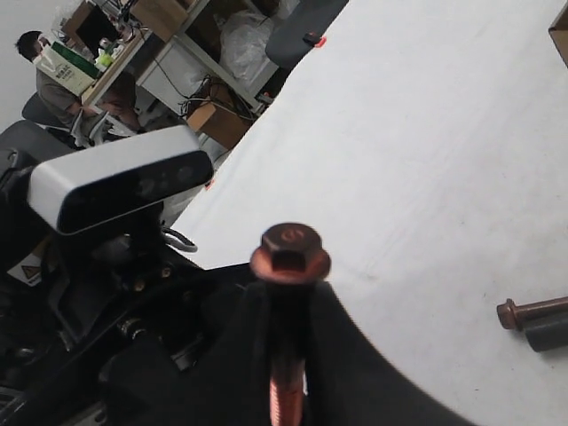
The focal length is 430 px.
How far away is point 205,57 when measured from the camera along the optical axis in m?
2.14

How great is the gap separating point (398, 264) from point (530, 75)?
18.5 cm

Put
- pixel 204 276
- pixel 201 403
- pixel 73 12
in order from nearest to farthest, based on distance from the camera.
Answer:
1. pixel 201 403
2. pixel 204 276
3. pixel 73 12

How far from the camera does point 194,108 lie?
2359 millimetres

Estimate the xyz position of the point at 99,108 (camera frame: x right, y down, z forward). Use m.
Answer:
(-1.095, -0.496, 2.519)

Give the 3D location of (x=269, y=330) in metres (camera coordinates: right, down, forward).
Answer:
(-0.005, 0.033, 0.107)

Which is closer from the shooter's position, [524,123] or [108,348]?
[108,348]

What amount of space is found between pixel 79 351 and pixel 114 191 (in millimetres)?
54

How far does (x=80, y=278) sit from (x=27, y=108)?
321.8 centimetres

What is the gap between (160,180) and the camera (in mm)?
166

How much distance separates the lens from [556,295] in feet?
0.83

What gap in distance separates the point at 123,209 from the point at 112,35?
2.92 meters

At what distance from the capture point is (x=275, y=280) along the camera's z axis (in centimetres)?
10.6

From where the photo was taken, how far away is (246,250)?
20.30 inches

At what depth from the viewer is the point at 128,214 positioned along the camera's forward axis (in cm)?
17.3

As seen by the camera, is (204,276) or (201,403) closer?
(201,403)

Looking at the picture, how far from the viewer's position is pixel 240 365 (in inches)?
3.22

